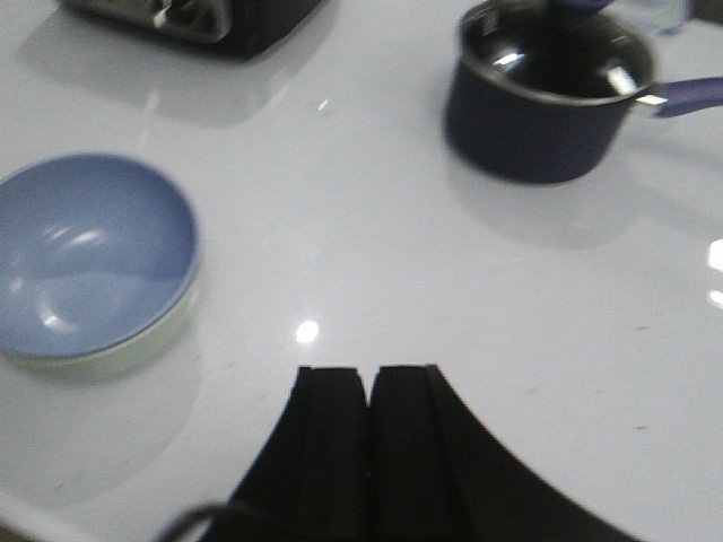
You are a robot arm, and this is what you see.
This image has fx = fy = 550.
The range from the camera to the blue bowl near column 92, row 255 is 38.6 centimetres.
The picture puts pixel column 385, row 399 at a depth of 10.4 centimetres.
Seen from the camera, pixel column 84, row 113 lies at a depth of 52.9 centimetres.
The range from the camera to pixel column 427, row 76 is 61.9 centimetres.
